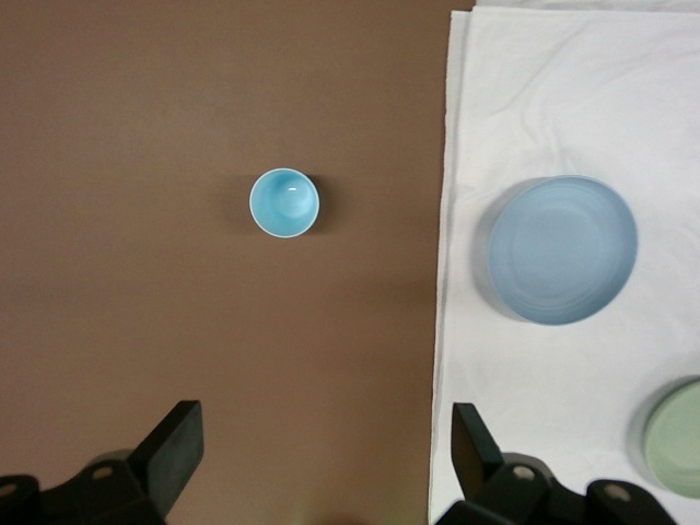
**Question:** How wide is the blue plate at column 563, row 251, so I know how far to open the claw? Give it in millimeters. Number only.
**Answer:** 200

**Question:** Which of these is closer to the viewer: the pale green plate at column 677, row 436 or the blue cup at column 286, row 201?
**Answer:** blue cup

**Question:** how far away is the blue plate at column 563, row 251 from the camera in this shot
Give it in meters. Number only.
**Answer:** 0.562

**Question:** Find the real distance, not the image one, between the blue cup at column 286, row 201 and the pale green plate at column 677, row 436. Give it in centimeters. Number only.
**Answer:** 67.4

